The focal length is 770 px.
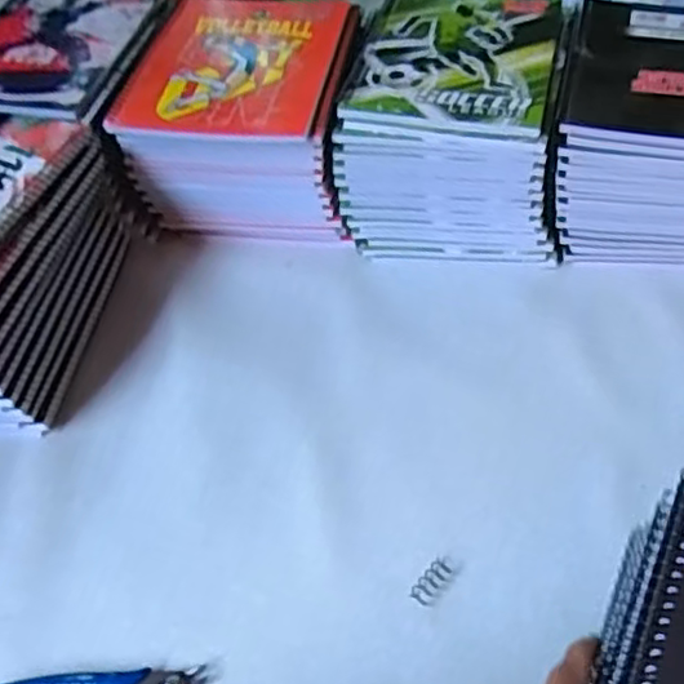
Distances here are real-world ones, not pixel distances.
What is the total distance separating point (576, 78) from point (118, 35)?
0.371 m

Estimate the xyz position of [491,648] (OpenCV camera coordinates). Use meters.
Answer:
(0.082, 0.169, 0.409)

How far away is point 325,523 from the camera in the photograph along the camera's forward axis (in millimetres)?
477

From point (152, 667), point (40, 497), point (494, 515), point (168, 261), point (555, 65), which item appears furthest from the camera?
point (168, 261)

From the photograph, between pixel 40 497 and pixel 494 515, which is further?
pixel 40 497

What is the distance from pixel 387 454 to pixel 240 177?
247 mm

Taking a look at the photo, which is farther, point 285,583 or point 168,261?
point 168,261

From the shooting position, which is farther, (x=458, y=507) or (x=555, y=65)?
(x=555, y=65)

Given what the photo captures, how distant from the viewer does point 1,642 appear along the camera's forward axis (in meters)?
0.447

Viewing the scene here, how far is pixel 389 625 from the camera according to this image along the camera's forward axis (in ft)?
1.397

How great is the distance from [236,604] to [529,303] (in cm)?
30.9

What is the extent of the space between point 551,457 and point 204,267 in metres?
0.324

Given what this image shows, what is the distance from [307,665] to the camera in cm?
41.5

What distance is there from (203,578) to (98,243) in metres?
0.291

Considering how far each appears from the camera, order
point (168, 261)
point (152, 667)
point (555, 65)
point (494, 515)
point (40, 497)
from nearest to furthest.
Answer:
point (152, 667) < point (494, 515) < point (40, 497) < point (555, 65) < point (168, 261)

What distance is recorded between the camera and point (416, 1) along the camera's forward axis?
681 mm

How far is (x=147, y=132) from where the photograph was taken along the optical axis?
57.8 cm

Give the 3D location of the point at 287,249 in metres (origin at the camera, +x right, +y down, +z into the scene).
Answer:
(-0.044, -0.075, 0.651)

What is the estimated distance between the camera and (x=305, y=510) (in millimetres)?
484

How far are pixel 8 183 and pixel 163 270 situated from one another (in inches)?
5.33

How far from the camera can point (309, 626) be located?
431mm

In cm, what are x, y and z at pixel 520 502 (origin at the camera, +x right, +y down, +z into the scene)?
(11.2, 10.1, 47.1)

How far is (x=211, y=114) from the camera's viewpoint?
0.586 metres
